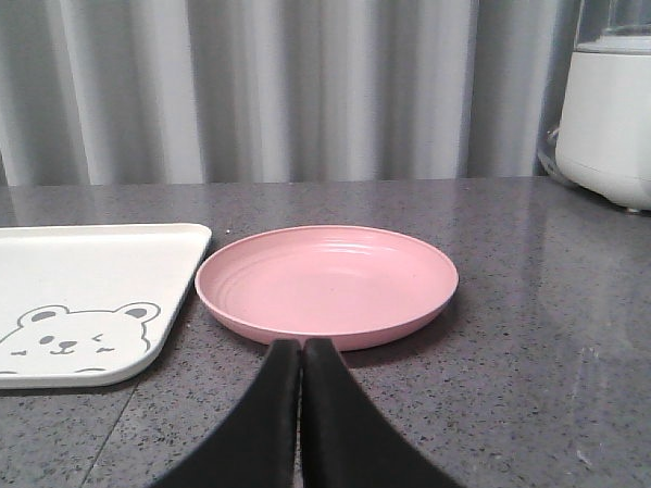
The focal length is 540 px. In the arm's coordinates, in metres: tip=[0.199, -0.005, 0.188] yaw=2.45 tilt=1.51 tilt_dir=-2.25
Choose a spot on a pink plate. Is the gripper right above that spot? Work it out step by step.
Pink plate: pixel (362, 287)
Where the gripper would land: below the image
Gap right in the image ≈ 0.044 m
Gap up in the image ≈ 0.275 m
Image right, in the arm's axes = (cos(yaw), sin(yaw)) = (cos(2.45), sin(2.45)) = (-0.770, 0.638)
Image up, in the arm's axes = (-sin(yaw), cos(yaw)) = (-0.638, -0.770)
Move = gap right × image right + gap up × image up = 0.044 × (-0.770, 0.638) + 0.275 × (-0.638, -0.770) = (-0.209, -0.184) m
New position = tip + move = (0.199, -0.005) + (-0.209, -0.184) = (-0.010, -0.189) m
Distance to move = √((-0.209)² + (-0.184)²) = 0.278 m
Lined up (within 0.02 m)? 0.278 ≥ 0.02, so no
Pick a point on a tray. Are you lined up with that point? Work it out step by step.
Tray: pixel (65, 307)
Where the gripper would land: below the image
Gap right in the image ≈ -0.183 m
Gap up in the image ≈ 0.260 m
Image right, in the arm's axes = (cos(yaw), sin(yaw)) = (cos(2.45), sin(2.45)) = (-0.770, 0.638)
Image up, in the arm's axes = (-sin(yaw), cos(yaw)) = (-0.638, -0.770)
Move = gap right × image right + gap up × image up = -0.183 × (-0.770, 0.638) + 0.260 × (-0.638, -0.770) = (-0.025, -0.317) m
New position = tip + move = (0.199, -0.005) + (-0.025, -0.317) = (0.174, -0.322) m
Distance to move = √((-0.025)² + (-0.317)²) = 0.318 m
Lined up (within 0.02 m)? 0.318 ≥ 0.02, so no
